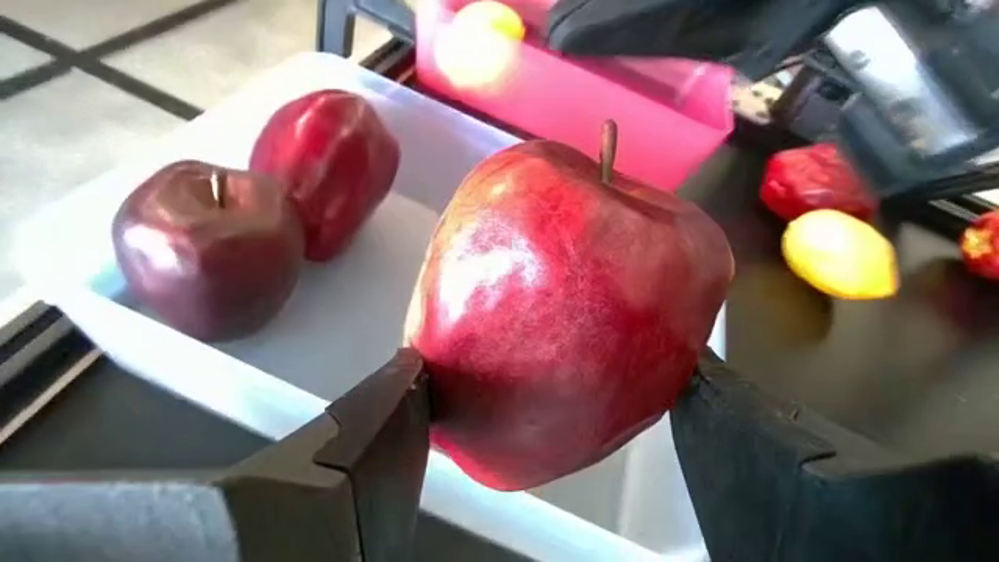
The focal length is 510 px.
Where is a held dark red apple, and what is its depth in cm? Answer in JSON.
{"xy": [568, 314], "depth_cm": 8.5}
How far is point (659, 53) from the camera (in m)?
0.160
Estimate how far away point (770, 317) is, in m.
0.354
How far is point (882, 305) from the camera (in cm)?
40.1
